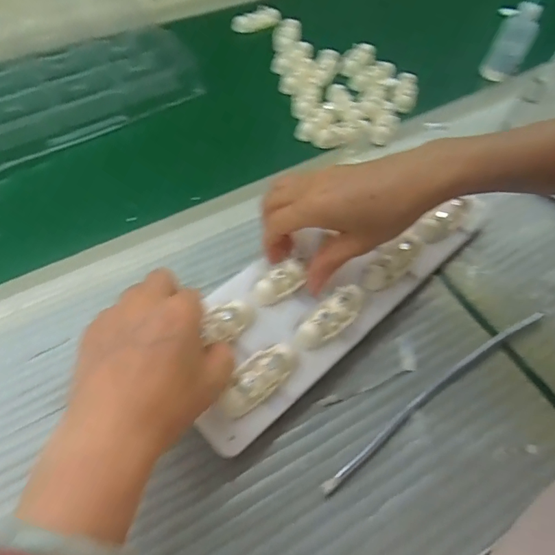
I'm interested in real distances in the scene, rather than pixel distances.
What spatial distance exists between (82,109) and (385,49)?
31.12 inches

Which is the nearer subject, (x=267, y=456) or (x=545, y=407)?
(x=267, y=456)

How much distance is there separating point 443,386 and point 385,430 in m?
0.058

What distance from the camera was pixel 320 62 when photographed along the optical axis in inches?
22.38

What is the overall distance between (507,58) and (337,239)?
428 mm

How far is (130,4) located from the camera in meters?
0.581

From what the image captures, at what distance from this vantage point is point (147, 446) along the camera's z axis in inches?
8.34

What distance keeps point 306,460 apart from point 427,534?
83 millimetres

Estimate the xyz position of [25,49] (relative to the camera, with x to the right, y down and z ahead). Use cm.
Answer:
(-31.4, -28.3, 55.3)

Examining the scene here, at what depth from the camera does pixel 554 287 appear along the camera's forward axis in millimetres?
417

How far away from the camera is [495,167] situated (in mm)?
303

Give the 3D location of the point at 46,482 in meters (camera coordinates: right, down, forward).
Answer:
(-0.097, 0.086, 0.195)

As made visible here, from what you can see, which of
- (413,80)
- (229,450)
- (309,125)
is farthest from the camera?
(413,80)

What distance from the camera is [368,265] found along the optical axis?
0.378 m

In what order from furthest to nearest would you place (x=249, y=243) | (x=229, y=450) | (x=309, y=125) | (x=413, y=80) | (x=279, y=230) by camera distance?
(x=413, y=80)
(x=309, y=125)
(x=249, y=243)
(x=279, y=230)
(x=229, y=450)

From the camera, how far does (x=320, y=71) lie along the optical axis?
1.827 ft

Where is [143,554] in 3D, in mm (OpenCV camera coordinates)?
(-78, 161, 275)

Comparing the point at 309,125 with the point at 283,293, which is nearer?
the point at 283,293

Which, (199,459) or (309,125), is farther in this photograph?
(309,125)

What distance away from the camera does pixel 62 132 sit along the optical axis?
45.5 cm

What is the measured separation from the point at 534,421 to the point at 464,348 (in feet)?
0.218

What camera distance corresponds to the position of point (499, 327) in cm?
38.7
